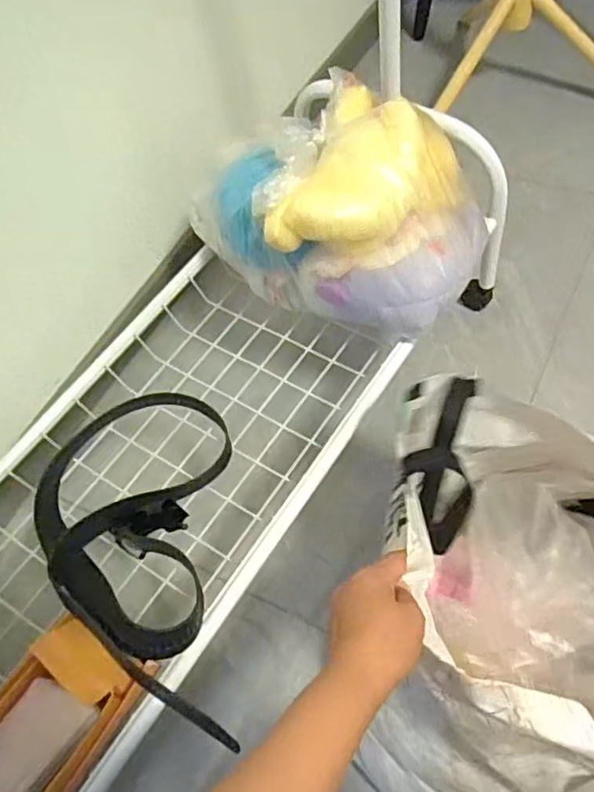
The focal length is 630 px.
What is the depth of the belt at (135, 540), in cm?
59.3
